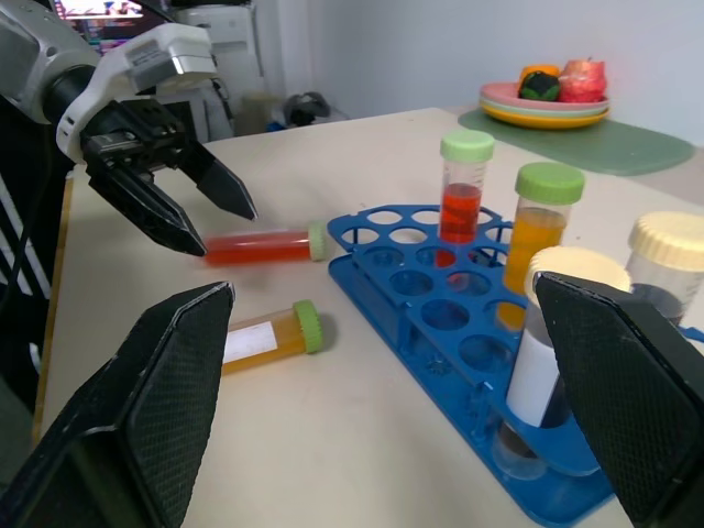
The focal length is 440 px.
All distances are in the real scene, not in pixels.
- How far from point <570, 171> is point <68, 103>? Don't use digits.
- Thirty-one centimetres
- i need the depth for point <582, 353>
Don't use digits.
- Eight centimetres
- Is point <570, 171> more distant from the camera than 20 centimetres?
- Yep
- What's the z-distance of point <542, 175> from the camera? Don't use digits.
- Twenty-three centimetres
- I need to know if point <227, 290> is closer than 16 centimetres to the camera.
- Yep
